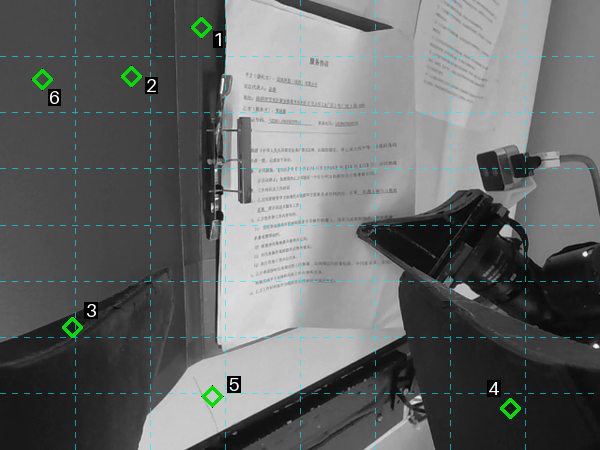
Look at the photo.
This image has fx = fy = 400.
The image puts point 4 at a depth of 0.075 meters.
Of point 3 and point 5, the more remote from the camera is point 5.
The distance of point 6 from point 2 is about 0.054 meters.
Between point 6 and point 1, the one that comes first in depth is point 6.
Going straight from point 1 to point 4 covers 0.306 meters.
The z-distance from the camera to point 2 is 0.269 meters.
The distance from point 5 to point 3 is 0.325 meters.
